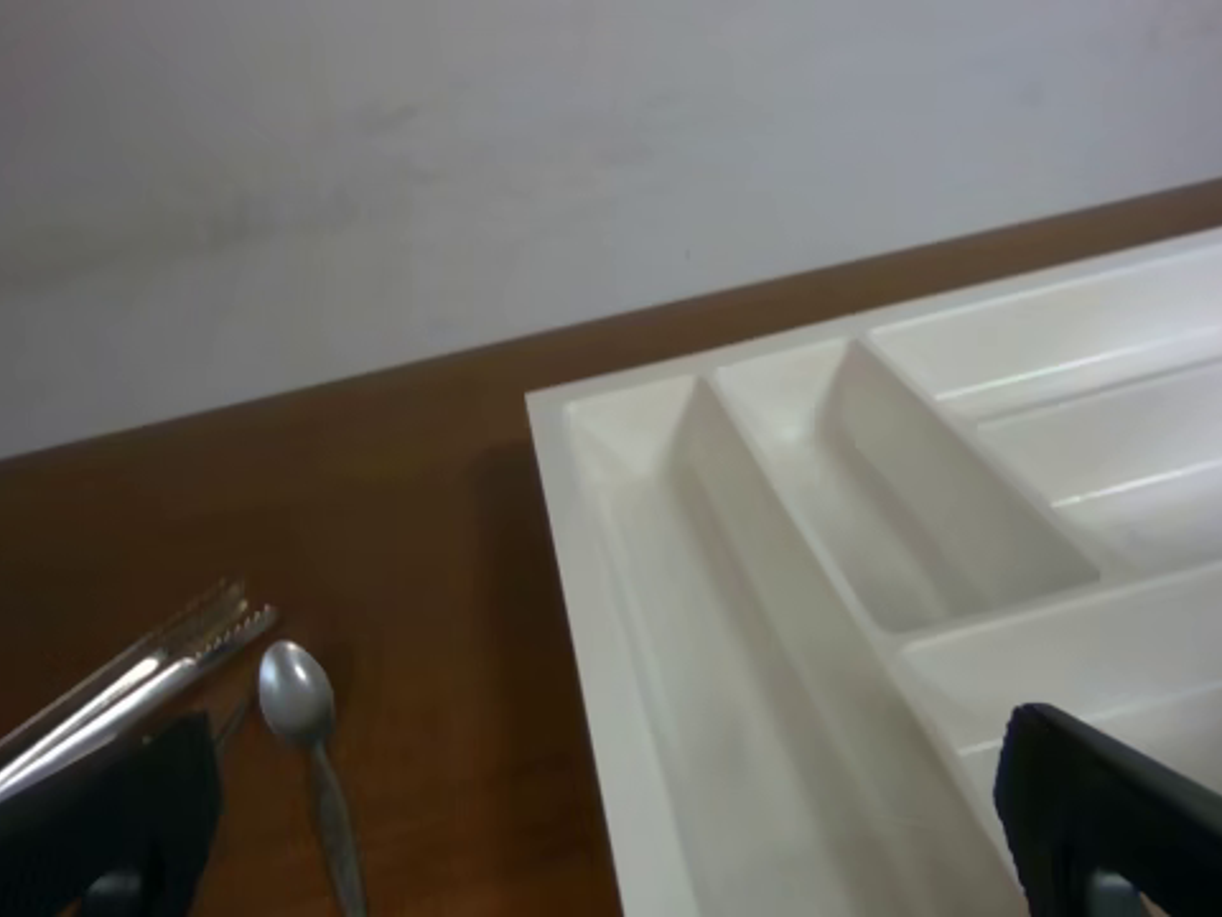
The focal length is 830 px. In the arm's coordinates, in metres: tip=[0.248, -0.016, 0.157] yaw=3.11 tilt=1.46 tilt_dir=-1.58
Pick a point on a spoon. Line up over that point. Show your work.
Spoon: pixel (296, 696)
Where the gripper would land: below the picture
Gap right in the picture ≈ -0.150 m
Gap up in the picture ≈ 0.159 m
Picture right, in the arm's axes = (cos(yaw), sin(yaw)) = (cos(3.11), sin(3.11)) = (-1.000, 0.032)
Picture up, in the arm's axes = (-sin(yaw), cos(yaw)) = (-0.032, -1.000)
Move = gap right × picture right + gap up × picture up = -0.150 × (-1.000, 0.032) + 0.159 × (-0.032, -1.000) = (0.145, -0.164) m
Target = tip + move = (0.248, -0.016) + (0.145, -0.164) = (0.393, -0.180) m
Length of the move = √(0.145² + (-0.164)²) = 0.219 m
Already lined up (within 0.02 m)? 0.219 ≥ 0.02, so no
